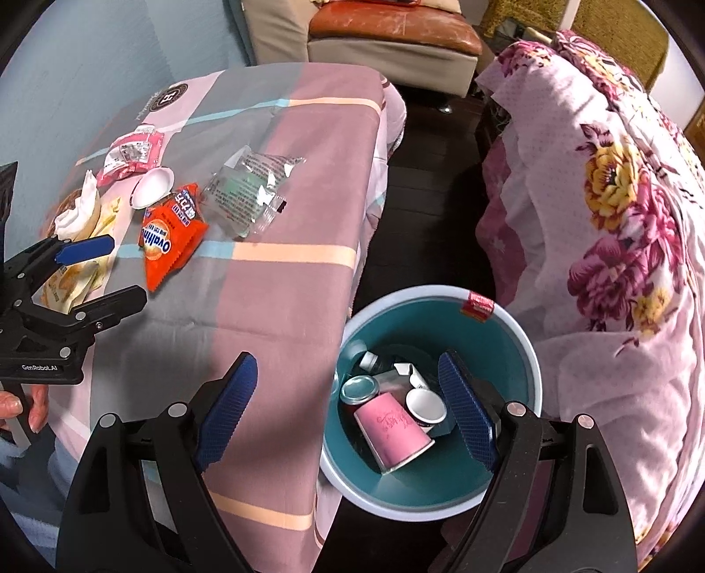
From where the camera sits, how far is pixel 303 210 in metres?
0.22

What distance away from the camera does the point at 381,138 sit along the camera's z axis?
0.36 m

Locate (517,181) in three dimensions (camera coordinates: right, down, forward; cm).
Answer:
(30.6, -18.6, 39.5)

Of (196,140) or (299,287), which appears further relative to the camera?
(196,140)

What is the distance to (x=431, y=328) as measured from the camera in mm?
328

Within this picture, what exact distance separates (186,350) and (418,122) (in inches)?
46.12

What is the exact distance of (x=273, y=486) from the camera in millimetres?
150

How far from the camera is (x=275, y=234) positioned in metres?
0.21

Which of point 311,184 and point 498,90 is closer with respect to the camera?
point 311,184

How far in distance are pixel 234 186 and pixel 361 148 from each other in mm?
131

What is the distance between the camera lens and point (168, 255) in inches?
6.80

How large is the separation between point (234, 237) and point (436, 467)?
348mm

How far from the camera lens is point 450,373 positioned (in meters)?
0.10

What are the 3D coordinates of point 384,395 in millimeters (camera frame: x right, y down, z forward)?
(43, 132, 302)

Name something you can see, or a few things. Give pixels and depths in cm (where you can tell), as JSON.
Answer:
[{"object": "white cup lid", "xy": [152, 187], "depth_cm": 22.3}, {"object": "pink pouch", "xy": [132, 154], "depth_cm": 23.9}, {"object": "orange Ovaltine wrapper", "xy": [170, 236], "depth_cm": 17.3}, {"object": "pink flowered cover", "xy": [617, 247]}, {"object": "teal bin", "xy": [498, 348], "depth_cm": 26.4}, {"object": "clear plastic wrapper", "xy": [247, 194]}]

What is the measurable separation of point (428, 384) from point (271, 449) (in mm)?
281

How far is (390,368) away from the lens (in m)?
0.41
